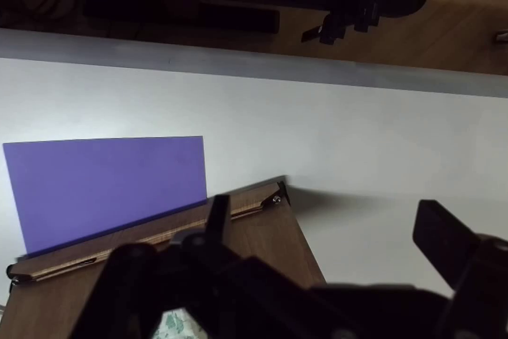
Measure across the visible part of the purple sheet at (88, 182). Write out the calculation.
Physical span ~ 26.2 cm
Opposite edges: (15, 199), (203, 158)
Apparent span = sqrt((203 - 15)**2 + (199 - 158)**2) = 192 px
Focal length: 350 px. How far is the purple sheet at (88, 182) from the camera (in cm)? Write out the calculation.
Depth = focal length * physical span / apparent span = 350 * 26.2 / 192 = 47.8 cm
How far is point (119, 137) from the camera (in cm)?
47.4
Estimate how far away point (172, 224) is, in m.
0.482
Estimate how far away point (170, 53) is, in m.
0.457
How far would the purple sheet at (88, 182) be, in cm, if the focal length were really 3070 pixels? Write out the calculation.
Depth = focal length * physical span / apparent span = 3070 * 26.2 / 192 = 418.9 cm
